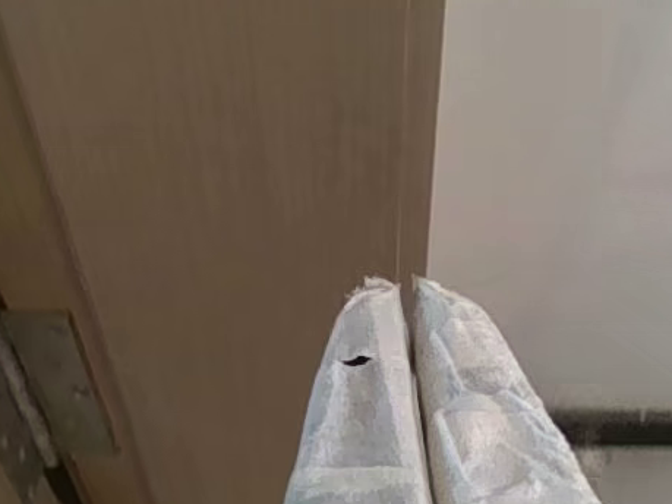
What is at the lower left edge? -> It is a metal hinge.
Which is farther out, the spot at (208, 63) or the spot at (113, 315)? -> Of the spot at (208, 63) and the spot at (113, 315), the one sitting further away is the spot at (113, 315).
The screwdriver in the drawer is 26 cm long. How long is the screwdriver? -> 26 cm
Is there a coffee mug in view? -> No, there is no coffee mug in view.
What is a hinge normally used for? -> It lets a door swing open and closed.
